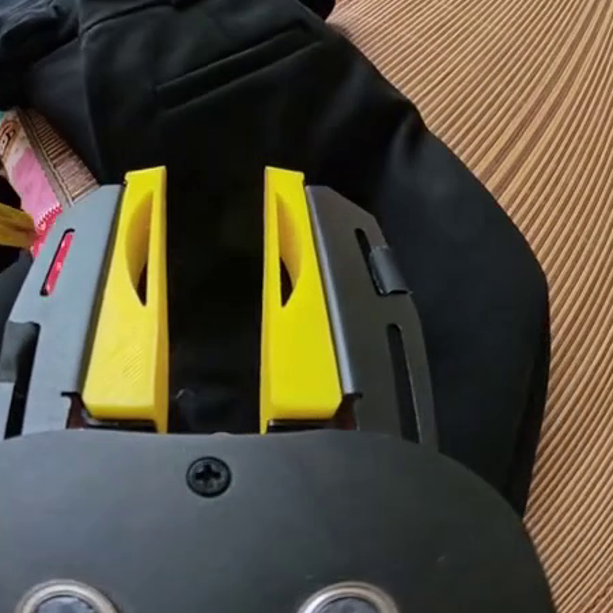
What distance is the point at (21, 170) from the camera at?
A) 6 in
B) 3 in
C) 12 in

C) 12 in

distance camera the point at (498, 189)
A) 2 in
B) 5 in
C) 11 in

C) 11 in

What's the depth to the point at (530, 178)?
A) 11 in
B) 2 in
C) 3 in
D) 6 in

A) 11 in

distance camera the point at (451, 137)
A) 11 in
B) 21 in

A) 11 in

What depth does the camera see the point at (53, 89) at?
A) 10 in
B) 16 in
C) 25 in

A) 10 in

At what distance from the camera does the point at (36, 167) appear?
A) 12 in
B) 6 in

A) 12 in

